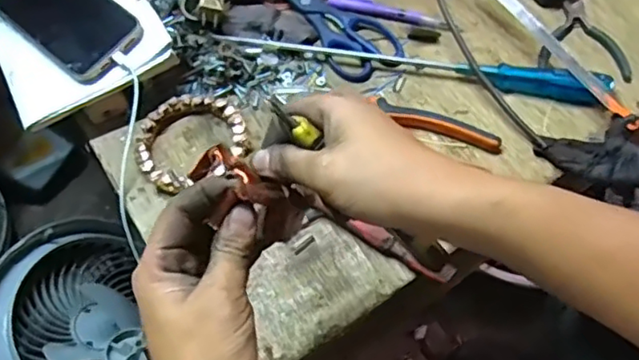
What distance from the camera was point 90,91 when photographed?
22.21 inches

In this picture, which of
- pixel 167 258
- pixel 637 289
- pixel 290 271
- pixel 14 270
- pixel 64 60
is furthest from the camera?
pixel 14 270

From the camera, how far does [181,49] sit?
607 millimetres

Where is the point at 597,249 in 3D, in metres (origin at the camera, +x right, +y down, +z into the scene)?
(0.129, 0.032, 0.279)

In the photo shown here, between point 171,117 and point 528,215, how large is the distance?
0.39 metres

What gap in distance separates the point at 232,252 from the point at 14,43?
0.41 metres

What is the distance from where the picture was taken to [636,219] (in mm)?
283

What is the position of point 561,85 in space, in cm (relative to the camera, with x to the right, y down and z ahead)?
(22.7, -8.9, 55.6)

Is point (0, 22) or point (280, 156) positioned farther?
point (0, 22)

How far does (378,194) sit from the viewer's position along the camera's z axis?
0.982ft

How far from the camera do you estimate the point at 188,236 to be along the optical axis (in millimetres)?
329

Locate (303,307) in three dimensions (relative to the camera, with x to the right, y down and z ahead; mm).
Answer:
(-12, 101, 488)

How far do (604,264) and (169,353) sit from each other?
0.21 metres

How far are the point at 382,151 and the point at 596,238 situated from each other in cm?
10.9

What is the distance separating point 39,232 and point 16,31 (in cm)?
24.8

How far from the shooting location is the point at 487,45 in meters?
0.61

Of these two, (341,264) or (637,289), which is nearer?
(637,289)

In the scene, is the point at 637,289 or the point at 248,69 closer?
the point at 637,289

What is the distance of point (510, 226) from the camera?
289 mm

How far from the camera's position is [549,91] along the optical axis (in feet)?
1.85

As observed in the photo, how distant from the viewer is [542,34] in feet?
1.85

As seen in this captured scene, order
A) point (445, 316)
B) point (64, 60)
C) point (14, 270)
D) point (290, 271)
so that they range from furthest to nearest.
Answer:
1. point (445, 316)
2. point (14, 270)
3. point (64, 60)
4. point (290, 271)

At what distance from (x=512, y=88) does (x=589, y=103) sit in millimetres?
71
